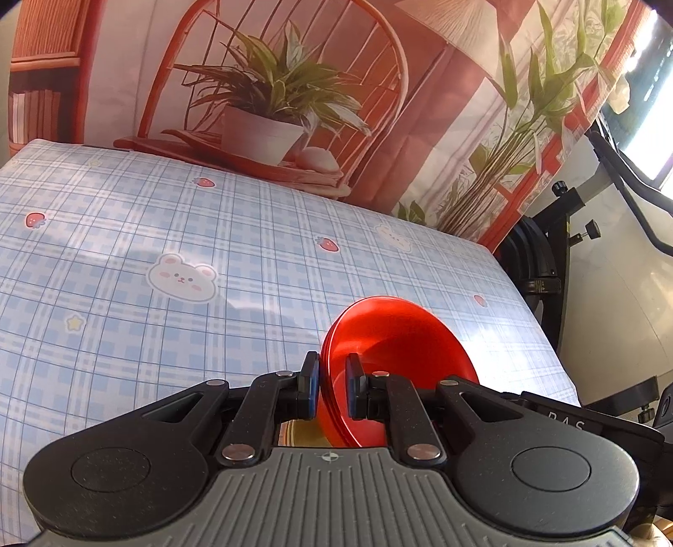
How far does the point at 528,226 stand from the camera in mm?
834

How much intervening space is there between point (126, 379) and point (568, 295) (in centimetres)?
125.9

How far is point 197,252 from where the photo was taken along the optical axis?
0.30 metres

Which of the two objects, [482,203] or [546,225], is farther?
[546,225]

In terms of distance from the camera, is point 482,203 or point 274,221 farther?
point 482,203

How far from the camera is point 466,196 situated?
683 millimetres

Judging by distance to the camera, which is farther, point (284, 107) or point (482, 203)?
point (482, 203)

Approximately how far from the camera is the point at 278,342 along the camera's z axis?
10.63 inches

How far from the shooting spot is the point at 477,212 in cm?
72.2

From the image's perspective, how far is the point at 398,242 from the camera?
48.5 centimetres

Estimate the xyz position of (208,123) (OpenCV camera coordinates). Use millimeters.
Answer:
(-203, -269, 449)

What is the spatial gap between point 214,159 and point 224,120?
0.08 meters

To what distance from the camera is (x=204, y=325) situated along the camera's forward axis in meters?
0.25

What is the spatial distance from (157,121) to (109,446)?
1.765ft

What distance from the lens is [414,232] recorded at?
1.783 ft

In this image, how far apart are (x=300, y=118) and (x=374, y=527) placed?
1.795 ft

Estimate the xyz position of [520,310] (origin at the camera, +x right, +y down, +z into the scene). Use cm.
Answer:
(36.9, 5.1, 53.1)

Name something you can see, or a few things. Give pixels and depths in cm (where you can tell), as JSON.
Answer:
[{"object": "red bowl", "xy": [400, 345], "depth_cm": 20.9}, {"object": "yellow dish", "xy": [301, 436]}, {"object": "blue plaid cloth", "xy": [168, 253], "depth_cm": 27.9}]
